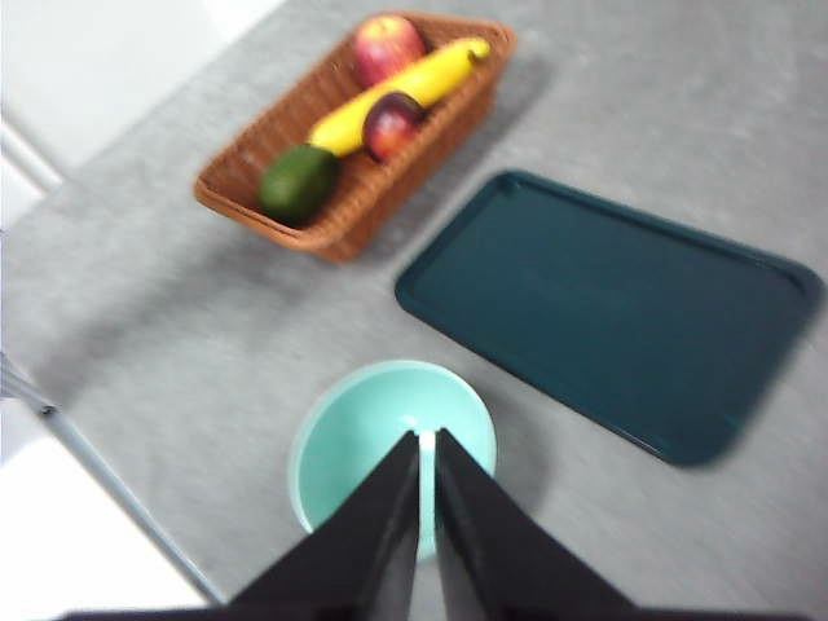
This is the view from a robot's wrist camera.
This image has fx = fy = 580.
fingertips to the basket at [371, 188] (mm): 362
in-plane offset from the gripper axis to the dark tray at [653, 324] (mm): right 153 and down 79
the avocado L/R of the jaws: left
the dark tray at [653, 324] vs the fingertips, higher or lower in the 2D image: higher
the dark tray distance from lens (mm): 391
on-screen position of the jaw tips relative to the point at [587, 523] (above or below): above
